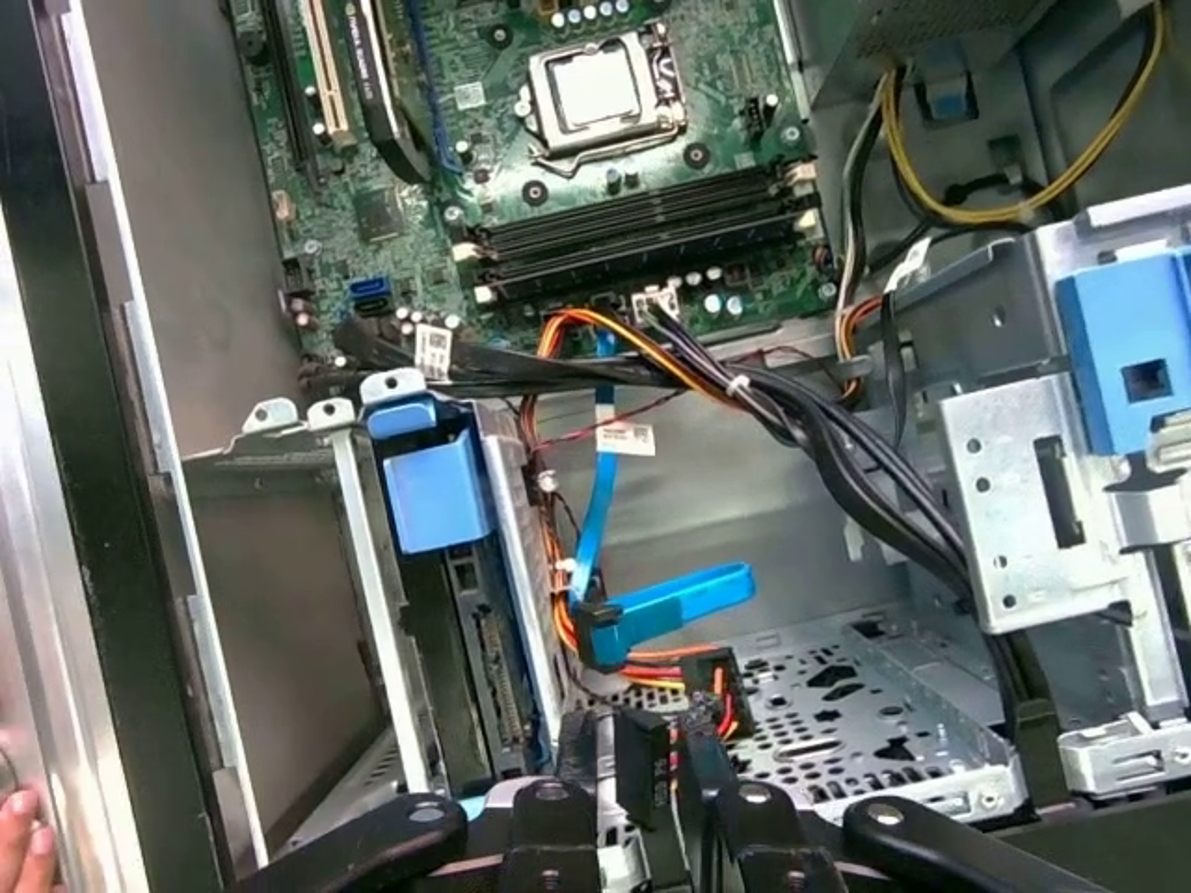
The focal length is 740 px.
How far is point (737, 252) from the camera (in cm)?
32.9
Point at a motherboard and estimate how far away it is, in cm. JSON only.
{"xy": [486, 166], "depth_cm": 33.4}
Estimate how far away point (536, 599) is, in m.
0.213
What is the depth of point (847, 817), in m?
0.108
